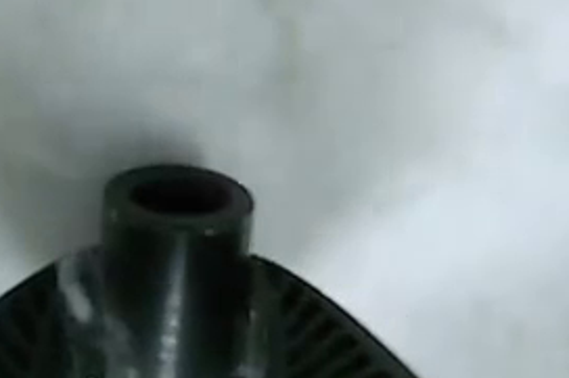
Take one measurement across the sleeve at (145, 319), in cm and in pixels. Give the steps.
Actual size ≈ 2.3 cm
Opposite edges: (72, 324), (249, 314)
Apparent size = √((249 - 72)² + (324 - 314)²) = 177 px
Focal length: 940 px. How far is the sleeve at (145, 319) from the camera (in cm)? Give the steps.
Distance from the camera = focal length · actual size / apparent size = 940 · 2.3 / 177 = 12.2 cm
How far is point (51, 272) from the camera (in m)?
0.124
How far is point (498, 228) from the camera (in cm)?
14.5
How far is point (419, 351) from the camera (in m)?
0.154
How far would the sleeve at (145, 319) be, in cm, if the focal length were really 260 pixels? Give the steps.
Distance from the camera = focal length · actual size / apparent size = 260 · 2.3 / 177 = 3.4 cm
